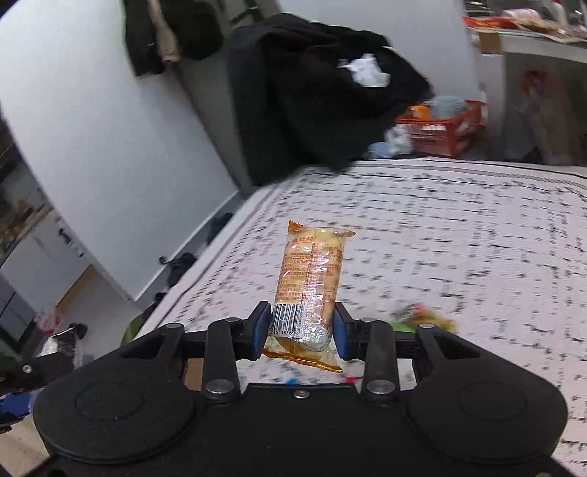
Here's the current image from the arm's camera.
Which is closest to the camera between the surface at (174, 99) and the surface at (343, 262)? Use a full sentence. In this photo, of the surface at (174, 99) and the surface at (343, 262), the one closer to the camera is the surface at (343, 262).
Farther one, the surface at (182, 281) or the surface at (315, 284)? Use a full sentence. Of the surface at (182, 281) and the surface at (315, 284), the one sitting further away is the surface at (182, 281).
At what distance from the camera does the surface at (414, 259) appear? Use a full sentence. From the viewpoint of this photo, the surface at (414, 259) is 31.0 centimetres away.
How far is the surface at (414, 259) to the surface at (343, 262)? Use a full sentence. The segment joining the surface at (414, 259) and the surface at (343, 262) has a length of 9.2 centimetres.
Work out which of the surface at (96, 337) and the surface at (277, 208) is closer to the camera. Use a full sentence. Between the surface at (96, 337) and the surface at (277, 208), the one more in the foreground is the surface at (277, 208).
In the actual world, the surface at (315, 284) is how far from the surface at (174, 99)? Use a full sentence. From the surface at (315, 284) to the surface at (174, 99) it is 151.5 centimetres.
